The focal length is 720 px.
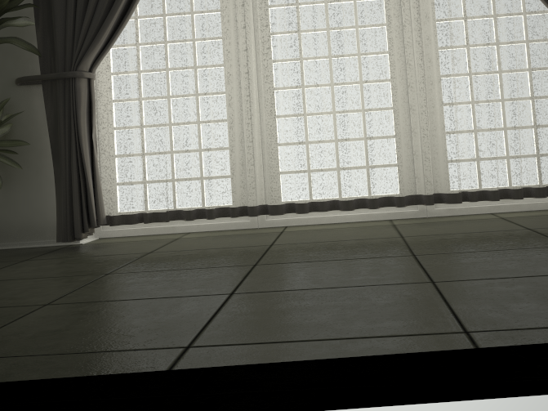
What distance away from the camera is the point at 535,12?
379 cm

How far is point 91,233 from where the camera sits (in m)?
4.08

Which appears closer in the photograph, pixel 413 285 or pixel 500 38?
pixel 413 285

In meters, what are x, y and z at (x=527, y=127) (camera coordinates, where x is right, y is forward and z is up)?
(1.39, 3.91, 0.42)

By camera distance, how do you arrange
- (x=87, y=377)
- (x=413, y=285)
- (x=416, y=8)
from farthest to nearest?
1. (x=416, y=8)
2. (x=413, y=285)
3. (x=87, y=377)

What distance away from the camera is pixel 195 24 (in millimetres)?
4046

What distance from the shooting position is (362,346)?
157 cm

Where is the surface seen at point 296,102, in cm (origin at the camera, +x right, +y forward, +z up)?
(12, 394, 56)

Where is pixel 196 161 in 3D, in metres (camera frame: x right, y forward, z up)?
(-0.44, 4.11, 0.25)

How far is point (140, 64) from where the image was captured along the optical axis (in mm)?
4038

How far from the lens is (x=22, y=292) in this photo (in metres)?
2.62

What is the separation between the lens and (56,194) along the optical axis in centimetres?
405

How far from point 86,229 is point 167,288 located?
1.52 metres

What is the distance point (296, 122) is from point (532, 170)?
131 centimetres

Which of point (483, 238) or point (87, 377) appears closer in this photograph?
point (87, 377)

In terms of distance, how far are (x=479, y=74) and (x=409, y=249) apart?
4.63ft

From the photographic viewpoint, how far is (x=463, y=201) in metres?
3.99

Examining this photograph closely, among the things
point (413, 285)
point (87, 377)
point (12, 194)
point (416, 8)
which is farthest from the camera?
point (12, 194)

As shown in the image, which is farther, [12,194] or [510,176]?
[12,194]

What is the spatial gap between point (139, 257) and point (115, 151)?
0.93m

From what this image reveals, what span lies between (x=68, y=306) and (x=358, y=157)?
213 centimetres

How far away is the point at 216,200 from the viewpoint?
410cm

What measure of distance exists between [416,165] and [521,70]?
2.59 feet
